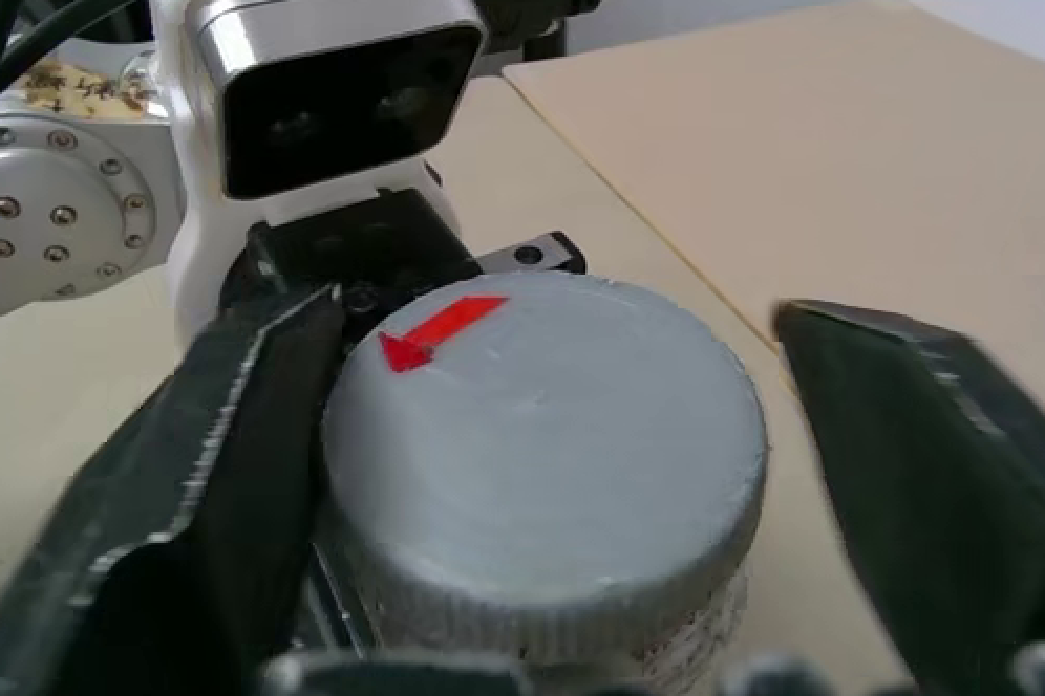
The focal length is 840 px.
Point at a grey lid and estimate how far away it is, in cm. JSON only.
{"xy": [548, 487], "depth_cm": 8.1}
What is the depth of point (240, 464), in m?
0.065
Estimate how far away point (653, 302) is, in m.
0.104
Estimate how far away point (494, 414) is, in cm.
8.8
